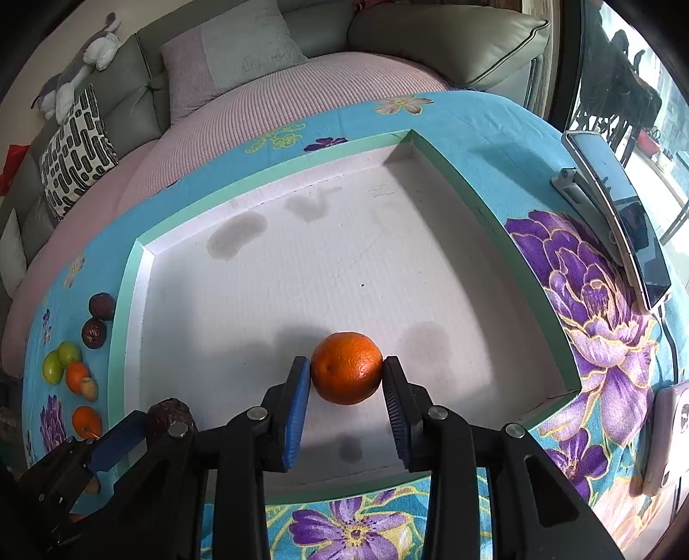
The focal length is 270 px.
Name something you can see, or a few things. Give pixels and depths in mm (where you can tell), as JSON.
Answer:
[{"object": "date", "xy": [168, 414], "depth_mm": 120}, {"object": "tray floor", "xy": [302, 280], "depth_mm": 175}, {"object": "stand", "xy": [587, 203]}]

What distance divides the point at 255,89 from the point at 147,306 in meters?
0.509

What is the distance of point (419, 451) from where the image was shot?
0.223ft

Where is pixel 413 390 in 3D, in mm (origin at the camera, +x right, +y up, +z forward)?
(27, -36, 94)

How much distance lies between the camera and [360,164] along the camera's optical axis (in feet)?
0.698

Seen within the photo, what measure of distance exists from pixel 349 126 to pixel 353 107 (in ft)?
0.198

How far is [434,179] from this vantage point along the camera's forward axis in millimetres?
188

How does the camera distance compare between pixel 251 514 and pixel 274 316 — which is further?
pixel 274 316

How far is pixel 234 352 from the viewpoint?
6.32 inches

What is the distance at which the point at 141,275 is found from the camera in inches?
8.13

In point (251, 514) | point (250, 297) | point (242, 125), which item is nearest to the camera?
point (251, 514)

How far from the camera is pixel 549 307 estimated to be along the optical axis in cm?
10.6

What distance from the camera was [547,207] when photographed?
0.160m

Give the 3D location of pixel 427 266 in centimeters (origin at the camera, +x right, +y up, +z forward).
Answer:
(5.3, 1.9, 16.1)

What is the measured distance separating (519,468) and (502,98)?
46.7 centimetres

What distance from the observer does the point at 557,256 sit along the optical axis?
14.0 cm
